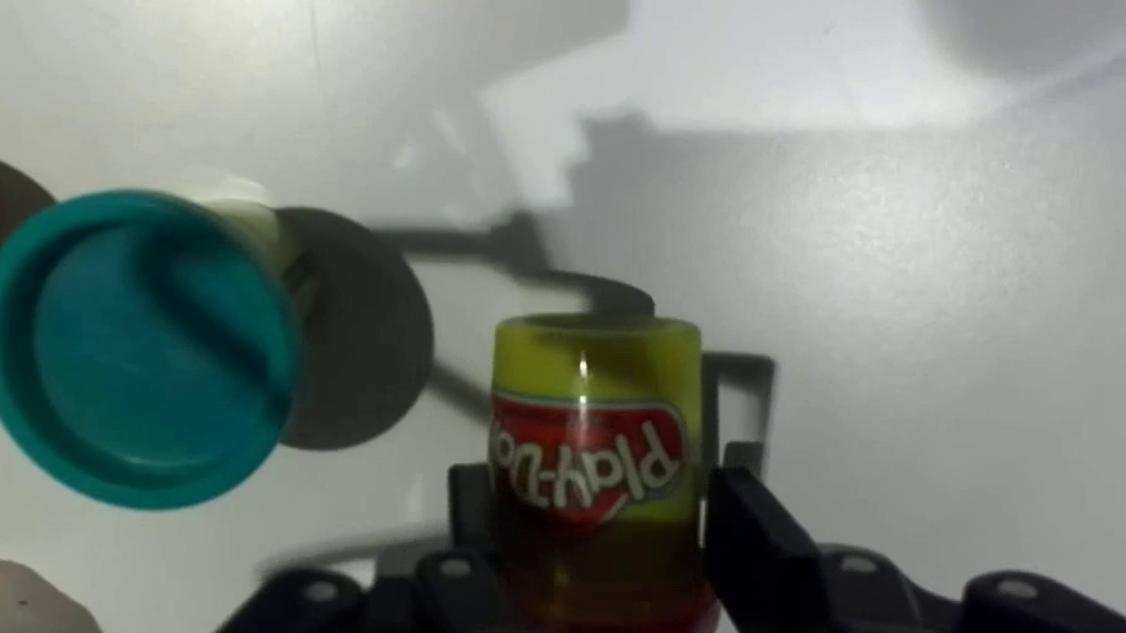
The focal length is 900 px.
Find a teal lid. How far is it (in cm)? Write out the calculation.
Pixel: (137, 324)
Edge pixels: (28, 222), (245, 477)
Size in pixels = √((245 - 28)² + (477 - 222)²) = 335 px
Actual size ≈ 5.1 cm
Depth = focal length · actual size / size in pixels = 900 · 5.1 / 335 = 13.7 cm
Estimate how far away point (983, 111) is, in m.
0.167
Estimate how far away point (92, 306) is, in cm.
14.4
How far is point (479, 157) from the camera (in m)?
0.178
